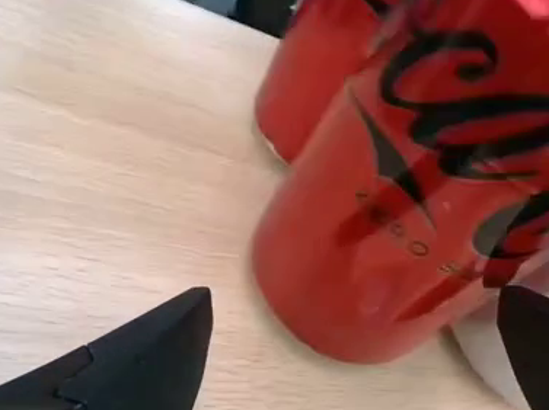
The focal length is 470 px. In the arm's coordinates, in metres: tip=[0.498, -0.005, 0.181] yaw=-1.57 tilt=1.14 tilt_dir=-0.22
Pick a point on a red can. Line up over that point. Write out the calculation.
Red can: at (437, 176)
Going straight down, the gripper lands at: (295, 364)
Offset right in the image ≈ -0.002 m
Offset up in the image ≈ 0.010 m
Image right, in the arm's axes = (cos(yaw), sin(yaw)) = (cos(-1.57), sin(-1.57)) = (0.001, -1.000)
Image up, in the arm's axes = (-sin(yaw), cos(yaw)) = (1.000, 0.001)
Move = offset right · image right + offset up · image up = -0.002 · (0.001, -1.000) + 0.010 · (1.000, 0.001) = (0.010, 0.002) m
New position = tip + move = (0.498, -0.005) + (0.010, 0.002) = (0.508, -0.003) m
Distance to move = √(0.010² + 0.002²) = 0.010 m
Lined up before the move (within 0.02 m)? 0.010 < 0.02, so yes
